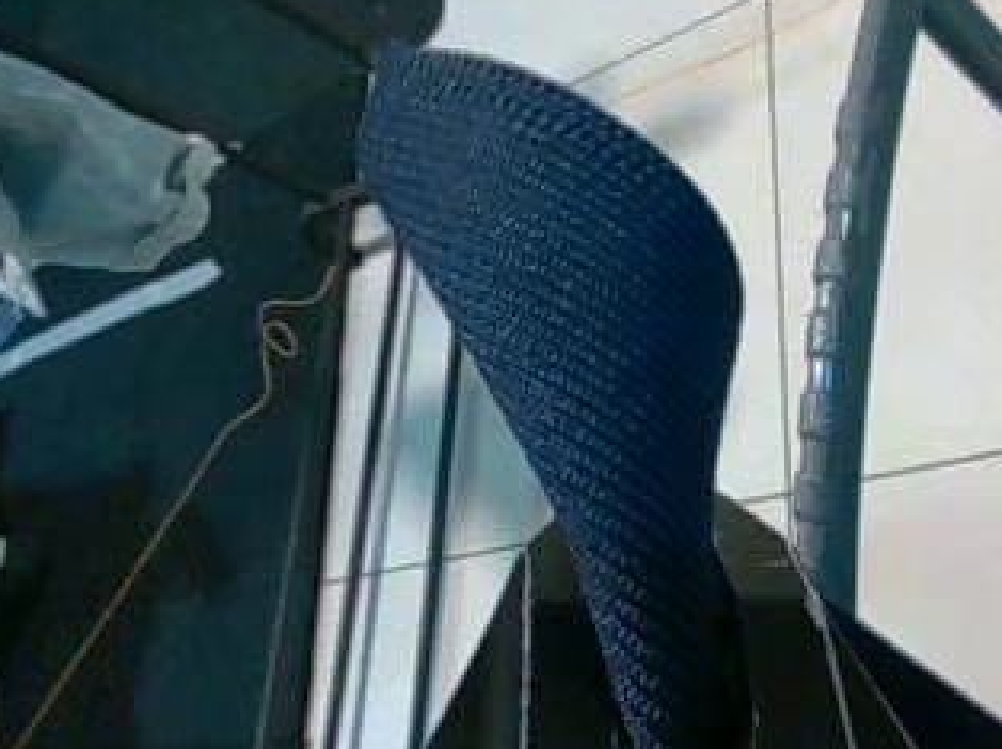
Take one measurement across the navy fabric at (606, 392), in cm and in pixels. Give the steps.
Actual size: about 1.4 cm
Opposite edges: (516, 435), (739, 330)
Apparent size = sqrt((739 - 516)^2 + (435 - 330)^2) = 246 px
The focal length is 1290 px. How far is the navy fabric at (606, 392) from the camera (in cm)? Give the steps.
Distance = focal length * actual size / apparent size = 1290 * 1.4 / 246 = 7.3 cm
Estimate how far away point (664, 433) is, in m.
0.071
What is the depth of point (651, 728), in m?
0.071
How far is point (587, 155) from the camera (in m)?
0.068
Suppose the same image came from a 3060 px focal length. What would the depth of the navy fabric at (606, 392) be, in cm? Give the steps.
Distance = focal length * actual size / apparent size = 3060 * 1.4 / 246 = 17.4 cm
